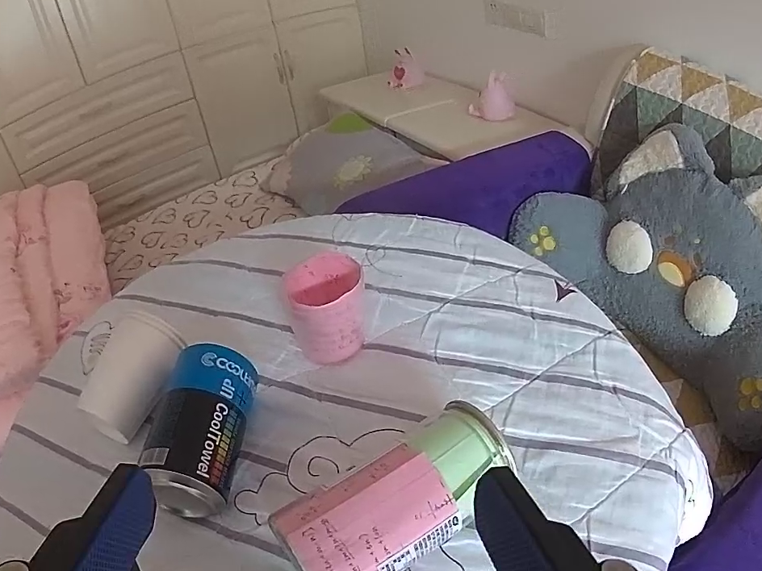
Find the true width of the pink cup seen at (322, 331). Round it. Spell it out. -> six centimetres
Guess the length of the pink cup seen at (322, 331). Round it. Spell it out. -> nine centimetres
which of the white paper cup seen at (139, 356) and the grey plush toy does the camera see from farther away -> the grey plush toy
